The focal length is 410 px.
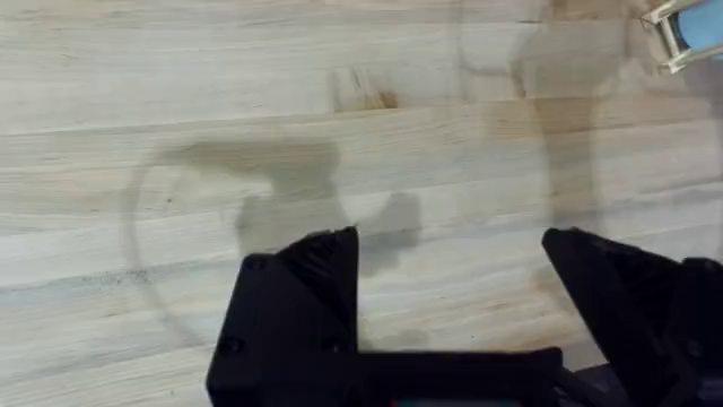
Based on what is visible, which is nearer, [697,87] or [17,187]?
[17,187]

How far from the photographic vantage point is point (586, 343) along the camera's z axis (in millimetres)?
545

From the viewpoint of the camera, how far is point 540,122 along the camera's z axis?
0.506 metres

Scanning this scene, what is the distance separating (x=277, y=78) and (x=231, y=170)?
0.107 m

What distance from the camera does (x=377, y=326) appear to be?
47.4 centimetres

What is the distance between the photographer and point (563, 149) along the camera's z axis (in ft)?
1.695

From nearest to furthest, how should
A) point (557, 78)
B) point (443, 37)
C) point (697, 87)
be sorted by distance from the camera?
point (443, 37), point (557, 78), point (697, 87)

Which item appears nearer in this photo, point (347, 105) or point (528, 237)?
point (347, 105)

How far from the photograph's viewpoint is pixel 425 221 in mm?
479

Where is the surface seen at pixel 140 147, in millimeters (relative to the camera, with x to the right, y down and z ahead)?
(-213, -59, 403)

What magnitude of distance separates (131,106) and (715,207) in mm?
754

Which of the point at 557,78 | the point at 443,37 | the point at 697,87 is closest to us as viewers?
the point at 443,37

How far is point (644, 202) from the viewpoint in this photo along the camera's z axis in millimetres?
552

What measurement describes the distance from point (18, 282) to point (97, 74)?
0.209 meters

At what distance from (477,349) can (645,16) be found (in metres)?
0.474

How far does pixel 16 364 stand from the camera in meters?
0.390

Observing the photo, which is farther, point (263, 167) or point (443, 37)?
point (443, 37)

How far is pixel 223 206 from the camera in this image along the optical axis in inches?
16.73

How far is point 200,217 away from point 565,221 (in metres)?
0.437

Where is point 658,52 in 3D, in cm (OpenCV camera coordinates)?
(39.4, -20.4, 54.0)

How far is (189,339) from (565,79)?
1.739 feet

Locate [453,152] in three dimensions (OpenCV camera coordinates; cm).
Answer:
(11.2, -6.5, 48.2)

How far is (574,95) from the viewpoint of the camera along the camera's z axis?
51.5 cm
